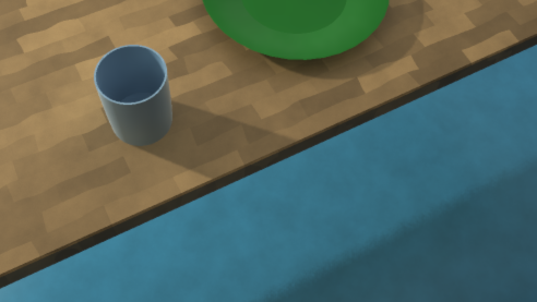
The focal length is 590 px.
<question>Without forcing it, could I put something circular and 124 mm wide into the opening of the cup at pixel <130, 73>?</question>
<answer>no</answer>
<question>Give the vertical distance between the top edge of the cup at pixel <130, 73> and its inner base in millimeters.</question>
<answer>81</answer>
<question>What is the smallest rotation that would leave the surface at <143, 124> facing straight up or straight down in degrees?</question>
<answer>89</answer>
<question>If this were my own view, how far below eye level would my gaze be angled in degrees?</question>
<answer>63</answer>
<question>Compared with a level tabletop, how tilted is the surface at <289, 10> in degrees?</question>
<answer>0</answer>
